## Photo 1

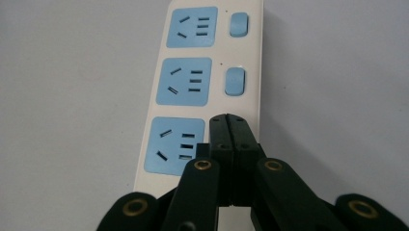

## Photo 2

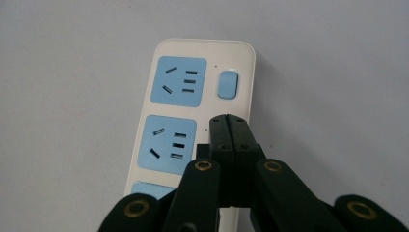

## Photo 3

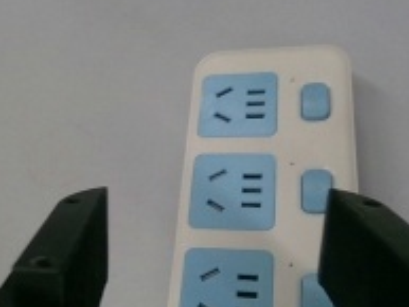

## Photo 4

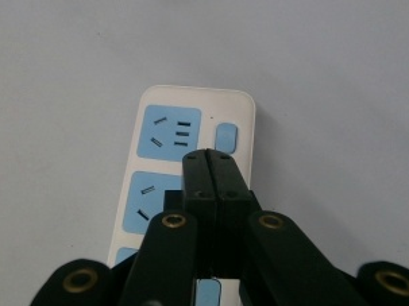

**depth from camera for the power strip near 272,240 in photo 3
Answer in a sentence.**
The camera sees the power strip near 272,240 in photo 3 at a depth of 17.6 cm.

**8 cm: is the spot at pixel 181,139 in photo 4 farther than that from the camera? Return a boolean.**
true

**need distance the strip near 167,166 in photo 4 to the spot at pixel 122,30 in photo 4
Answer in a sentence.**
In the real scene, the strip near 167,166 in photo 4 and the spot at pixel 122,30 in photo 4 are separated by 13.4 cm, point to point.

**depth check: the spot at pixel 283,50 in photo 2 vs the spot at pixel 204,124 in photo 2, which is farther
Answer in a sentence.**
Ranking the spot at pixel 283,50 in photo 2 and the spot at pixel 204,124 in photo 2 by depth, the farther comes out as the spot at pixel 283,50 in photo 2.

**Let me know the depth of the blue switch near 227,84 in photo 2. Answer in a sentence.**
The estimated depth of the blue switch near 227,84 in photo 2 from the camera is 13.2 cm.

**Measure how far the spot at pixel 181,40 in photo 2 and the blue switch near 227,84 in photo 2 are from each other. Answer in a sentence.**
A straight line from the spot at pixel 181,40 in photo 2 to the blue switch near 227,84 in photo 2 would be 4.7 cm long.

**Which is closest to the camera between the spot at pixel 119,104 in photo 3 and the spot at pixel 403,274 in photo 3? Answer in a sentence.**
Looking at the spot at pixel 119,104 in photo 3 and the spot at pixel 403,274 in photo 3, the camera sits closer to the spot at pixel 403,274 in photo 3.

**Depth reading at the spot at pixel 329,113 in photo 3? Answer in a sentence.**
Measured from the camera, the spot at pixel 329,113 in photo 3 is 19.9 cm away.

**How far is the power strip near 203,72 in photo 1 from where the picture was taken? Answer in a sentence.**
The power strip near 203,72 in photo 1 appears at a camera distance of 13.4 cm.

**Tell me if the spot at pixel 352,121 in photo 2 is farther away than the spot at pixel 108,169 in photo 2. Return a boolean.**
false

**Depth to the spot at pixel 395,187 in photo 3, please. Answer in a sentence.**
The distance between the lens and the spot at pixel 395,187 in photo 3 is 21.0 cm.

